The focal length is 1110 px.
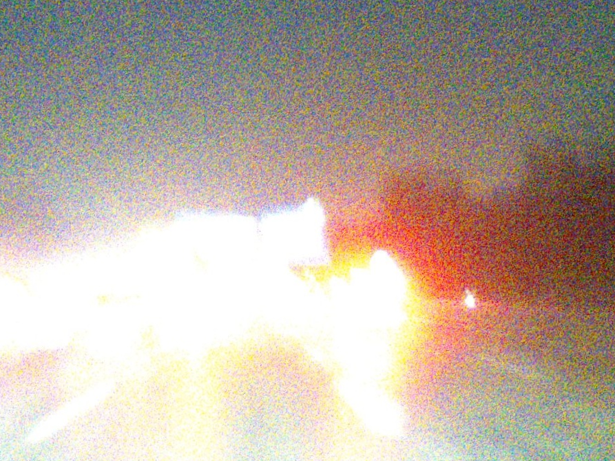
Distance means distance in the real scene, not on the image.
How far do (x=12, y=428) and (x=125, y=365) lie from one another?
9.24 meters

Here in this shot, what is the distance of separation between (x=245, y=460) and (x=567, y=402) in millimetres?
6360

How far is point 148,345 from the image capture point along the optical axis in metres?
21.1

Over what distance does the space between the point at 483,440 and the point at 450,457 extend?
1.12m

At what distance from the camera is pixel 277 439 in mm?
10997

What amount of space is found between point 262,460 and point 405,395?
573 cm

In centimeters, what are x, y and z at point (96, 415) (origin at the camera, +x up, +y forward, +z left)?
(-207, 1291, 248)

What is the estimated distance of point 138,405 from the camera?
1385cm

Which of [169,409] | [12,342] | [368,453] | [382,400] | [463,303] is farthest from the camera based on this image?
[463,303]

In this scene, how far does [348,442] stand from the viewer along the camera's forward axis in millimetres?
10900

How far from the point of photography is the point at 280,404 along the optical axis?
47.6 feet

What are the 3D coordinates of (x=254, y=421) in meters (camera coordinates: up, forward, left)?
(-2.05, 12.45, 0.60)

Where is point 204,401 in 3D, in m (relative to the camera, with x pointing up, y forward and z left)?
(-2.20, 14.86, 1.39)

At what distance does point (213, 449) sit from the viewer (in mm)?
10202

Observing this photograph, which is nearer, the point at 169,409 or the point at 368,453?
the point at 368,453

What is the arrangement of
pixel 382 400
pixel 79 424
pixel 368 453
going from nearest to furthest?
1. pixel 368 453
2. pixel 79 424
3. pixel 382 400

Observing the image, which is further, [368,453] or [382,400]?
[382,400]

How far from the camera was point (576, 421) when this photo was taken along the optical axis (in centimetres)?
1339

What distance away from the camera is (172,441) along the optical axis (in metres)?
10.8

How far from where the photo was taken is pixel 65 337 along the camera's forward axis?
20787 mm

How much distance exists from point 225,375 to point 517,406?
5671 millimetres

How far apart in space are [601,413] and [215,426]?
5.18 metres

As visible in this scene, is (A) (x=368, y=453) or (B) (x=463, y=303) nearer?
(A) (x=368, y=453)
